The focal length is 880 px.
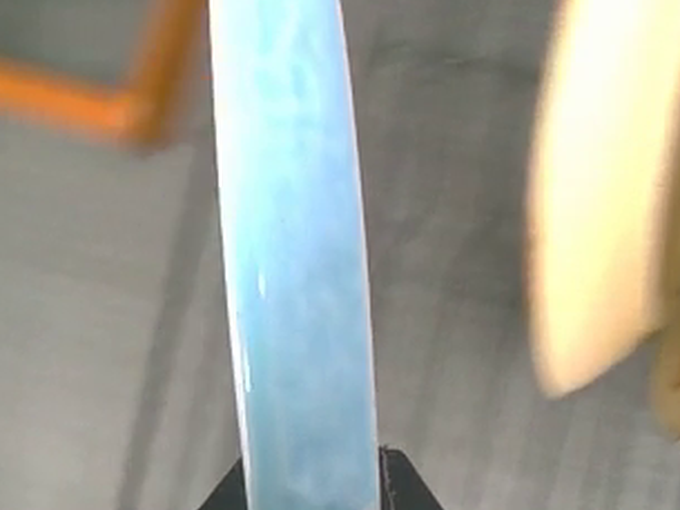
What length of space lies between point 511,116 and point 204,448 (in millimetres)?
221

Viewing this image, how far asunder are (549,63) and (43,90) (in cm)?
25.4

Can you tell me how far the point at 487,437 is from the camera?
404 mm

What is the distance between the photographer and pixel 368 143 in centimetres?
44.2

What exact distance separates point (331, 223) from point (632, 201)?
18.6 cm

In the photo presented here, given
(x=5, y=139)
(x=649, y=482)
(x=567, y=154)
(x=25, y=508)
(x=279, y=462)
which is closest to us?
(x=279, y=462)

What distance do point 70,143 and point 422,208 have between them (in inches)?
7.36

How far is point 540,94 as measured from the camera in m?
0.43

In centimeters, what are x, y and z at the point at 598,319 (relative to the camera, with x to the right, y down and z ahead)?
(8.3, 2.1, 28.0)

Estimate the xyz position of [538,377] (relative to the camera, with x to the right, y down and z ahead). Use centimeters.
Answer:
(9.4, 5.8, 40.7)

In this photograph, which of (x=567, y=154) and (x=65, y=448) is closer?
(x=567, y=154)

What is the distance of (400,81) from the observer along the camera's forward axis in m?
0.45

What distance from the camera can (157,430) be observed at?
1.398 ft

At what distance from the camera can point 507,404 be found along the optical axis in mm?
406

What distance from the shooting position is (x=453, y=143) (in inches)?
17.16

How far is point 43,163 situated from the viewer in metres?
0.47

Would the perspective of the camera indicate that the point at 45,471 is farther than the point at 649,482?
Yes

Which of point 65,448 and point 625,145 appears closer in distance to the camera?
point 625,145

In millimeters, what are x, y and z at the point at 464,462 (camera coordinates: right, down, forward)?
(59, 98, 403)

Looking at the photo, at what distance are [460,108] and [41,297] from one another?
0.23 metres

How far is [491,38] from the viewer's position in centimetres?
44.4

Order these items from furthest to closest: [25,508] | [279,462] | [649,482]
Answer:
[25,508] > [649,482] > [279,462]

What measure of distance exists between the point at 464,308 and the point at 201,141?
0.16 metres
